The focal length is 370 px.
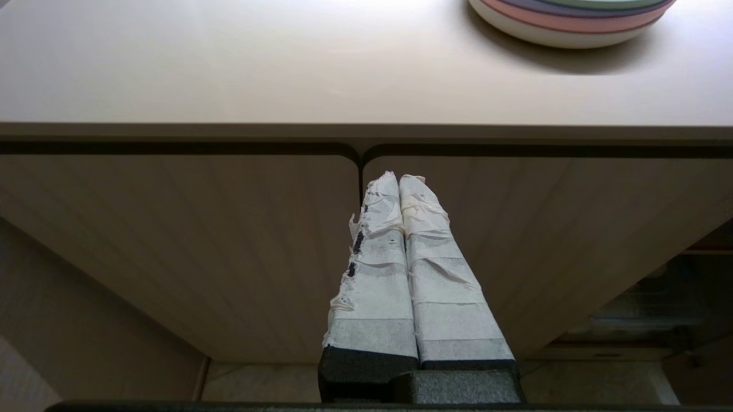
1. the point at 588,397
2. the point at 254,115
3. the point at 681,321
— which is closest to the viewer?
the point at 254,115

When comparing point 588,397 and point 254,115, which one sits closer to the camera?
point 254,115

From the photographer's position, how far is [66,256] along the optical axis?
0.45m

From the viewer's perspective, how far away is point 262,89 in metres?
0.28

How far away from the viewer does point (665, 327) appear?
0.75m

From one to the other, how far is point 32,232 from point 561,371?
1091 mm

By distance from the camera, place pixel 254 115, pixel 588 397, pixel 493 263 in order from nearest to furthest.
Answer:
1. pixel 254 115
2. pixel 493 263
3. pixel 588 397

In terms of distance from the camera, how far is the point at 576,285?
51.2 cm

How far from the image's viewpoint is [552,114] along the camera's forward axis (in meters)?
0.27

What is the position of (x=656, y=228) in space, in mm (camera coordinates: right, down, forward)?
(295, 18, 376)

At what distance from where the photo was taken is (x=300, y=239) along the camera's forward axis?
40.0 cm

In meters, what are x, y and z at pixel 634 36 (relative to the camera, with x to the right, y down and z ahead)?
(0.213, -0.140, 0.295)

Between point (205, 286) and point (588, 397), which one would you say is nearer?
point (205, 286)

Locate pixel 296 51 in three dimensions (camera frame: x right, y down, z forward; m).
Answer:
(-0.059, -0.134, 0.312)

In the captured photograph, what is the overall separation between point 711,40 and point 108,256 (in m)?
0.65

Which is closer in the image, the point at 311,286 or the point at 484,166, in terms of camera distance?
the point at 484,166

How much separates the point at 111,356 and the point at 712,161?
788 mm

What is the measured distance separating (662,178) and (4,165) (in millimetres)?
540

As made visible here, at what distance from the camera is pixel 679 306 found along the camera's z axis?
2.505 ft

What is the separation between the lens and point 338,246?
0.41 meters

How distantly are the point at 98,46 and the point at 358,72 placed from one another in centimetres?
23.1

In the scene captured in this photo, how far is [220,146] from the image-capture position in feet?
0.94

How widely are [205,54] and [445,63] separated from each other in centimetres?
20.0
